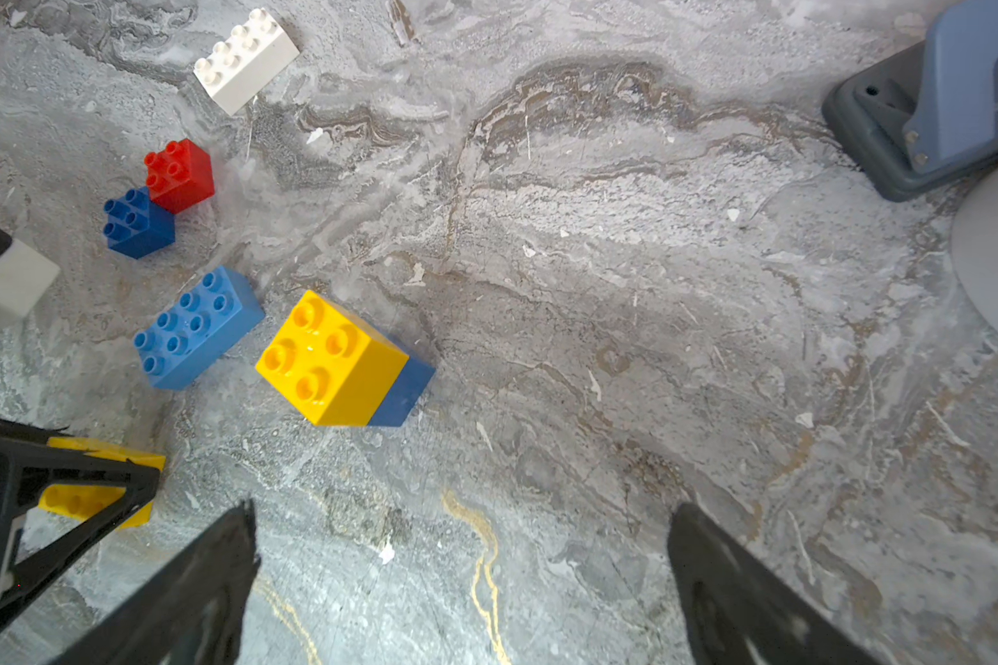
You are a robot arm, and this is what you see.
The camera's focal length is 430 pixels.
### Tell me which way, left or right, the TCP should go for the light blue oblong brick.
left

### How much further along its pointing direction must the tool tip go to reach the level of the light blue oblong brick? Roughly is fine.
0.14 m

